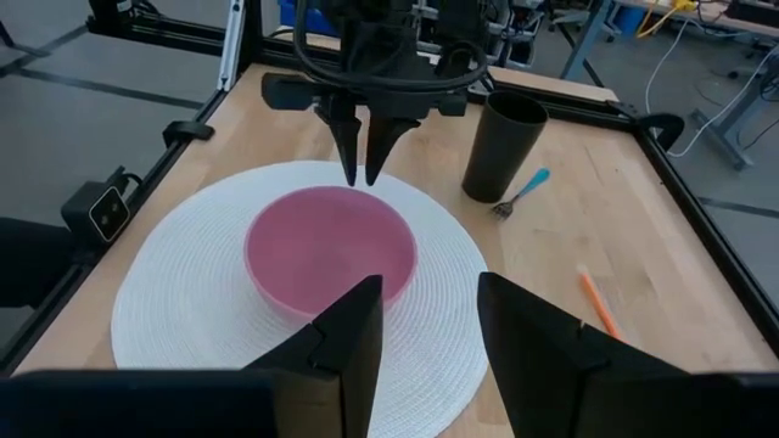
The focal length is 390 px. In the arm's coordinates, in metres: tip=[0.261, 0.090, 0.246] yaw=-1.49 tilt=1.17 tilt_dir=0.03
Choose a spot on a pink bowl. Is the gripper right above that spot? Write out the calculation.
Pink bowl: pixel (329, 248)
Going straight down, the gripper lands: below the picture
Offset right in the picture ≈ -0.050 m
Offset up in the picture ≈ 0.205 m
Picture right, in the arm's axes = (cos(yaw), sin(yaw)) = (cos(-1.49), sin(-1.49)) = (0.081, -0.997)
Picture up, in the arm's axes = (-sin(yaw), cos(yaw)) = (0.997, 0.081)
Move = offset right × picture right + offset up × picture up = -0.050 × (0.081, -0.997) + 0.205 × (0.997, 0.081) = (0.200, 0.066) m
New position = tip + move = (0.261, 0.090) + (0.200, 0.066) = (0.461, 0.156) m
Length of the move = √(0.200² + 0.066²) = 0.211 m
Lined up (within 0.02 m)? 0.211 ≥ 0.02, so no
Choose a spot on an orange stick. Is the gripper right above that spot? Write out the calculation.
Orange stick: pixel (594, 298)
Going straight down, the gripper lands: below the picture
Offset right in the picture ≈ 0.248 m
Offset up in the picture ≈ 0.193 m
Picture right, in the arm's axes = (cos(yaw), sin(yaw)) = (cos(-1.49), sin(-1.49)) = (0.081, -0.997)
Picture up, in the arm's axes = (-sin(yaw), cos(yaw)) = (0.997, 0.081)
Move = offset right × picture right + offset up × picture up = 0.248 × (0.081, -0.997) + 0.193 × (0.997, 0.081) = (0.213, -0.232) m
New position = tip + move = (0.261, 0.090) + (0.213, -0.232) = (0.474, -0.142) m
Length of the move = √(0.213² + (-0.232)²) = 0.315 m
Lined up (within 0.02 m)? 0.315 ≥ 0.02, so no
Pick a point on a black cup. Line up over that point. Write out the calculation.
Black cup: pixel (505, 145)
Going straight down, the gripper lands: below the picture
Offset right in the picture ≈ 0.142 m
Offset up in the picture ≈ 0.330 m
Picture right, in the arm's axes = (cos(yaw), sin(yaw)) = (cos(-1.49), sin(-1.49)) = (0.081, -0.997)
Picture up, in the arm's axes = (-sin(yaw), cos(yaw)) = (0.997, 0.081)
Move = offset right × picture right + offset up × picture up = 0.142 × (0.081, -0.997) + 0.330 × (0.997, 0.081) = (0.341, -0.115) m
New position = tip + move = (0.261, 0.090) + (0.341, -0.115) = (0.602, -0.025) m
Length of the move = √(0.341² + (-0.115)²) = 0.360 m
Lined up before moving (within 0.02 m)? 0.360 ≥ 0.02, so no
